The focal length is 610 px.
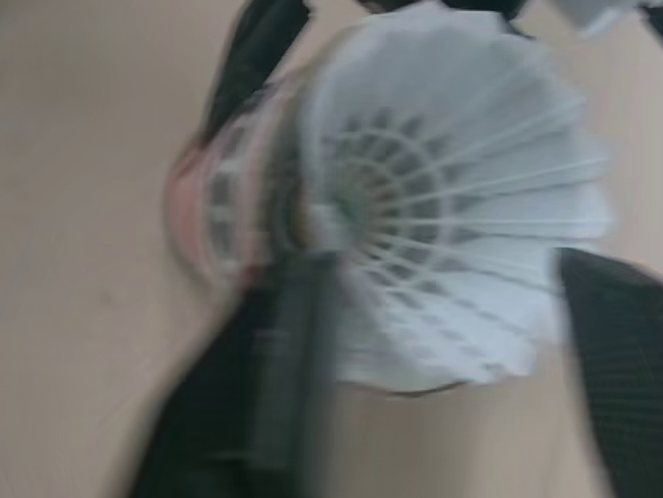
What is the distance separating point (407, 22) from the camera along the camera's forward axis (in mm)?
131

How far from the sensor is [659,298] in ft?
0.248

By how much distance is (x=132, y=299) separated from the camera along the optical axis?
0.213 m

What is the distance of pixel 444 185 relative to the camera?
152 millimetres

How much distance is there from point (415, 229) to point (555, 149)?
0.131ft

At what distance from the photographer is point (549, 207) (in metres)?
0.147

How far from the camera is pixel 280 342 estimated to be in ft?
0.236

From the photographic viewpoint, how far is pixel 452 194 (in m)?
0.151

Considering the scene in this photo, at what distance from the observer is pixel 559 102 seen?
0.458ft

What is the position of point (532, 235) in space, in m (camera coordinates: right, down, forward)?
(0.049, -0.003, 0.147)

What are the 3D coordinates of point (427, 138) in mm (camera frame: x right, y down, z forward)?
(24, -28, 151)

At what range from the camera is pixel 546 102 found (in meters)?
0.140

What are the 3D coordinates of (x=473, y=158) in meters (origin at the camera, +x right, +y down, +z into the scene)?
(0.035, -0.022, 0.150)
